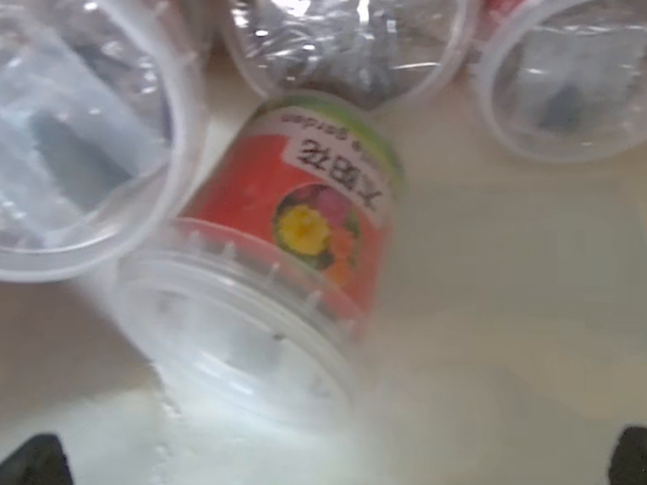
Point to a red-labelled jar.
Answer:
(304, 214)

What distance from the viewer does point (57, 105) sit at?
107 millimetres

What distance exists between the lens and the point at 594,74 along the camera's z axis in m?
0.173

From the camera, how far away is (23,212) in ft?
0.382

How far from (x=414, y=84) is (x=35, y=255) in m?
0.112

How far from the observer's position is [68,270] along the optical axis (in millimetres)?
123

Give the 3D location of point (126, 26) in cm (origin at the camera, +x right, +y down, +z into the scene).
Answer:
(-3.6, -3.7, 10.0)

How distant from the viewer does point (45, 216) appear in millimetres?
118

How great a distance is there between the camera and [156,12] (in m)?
0.101

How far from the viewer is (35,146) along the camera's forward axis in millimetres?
109

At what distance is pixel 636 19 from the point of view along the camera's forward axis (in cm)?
16.1

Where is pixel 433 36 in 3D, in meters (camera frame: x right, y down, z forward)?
(0.034, -0.059, 0.166)
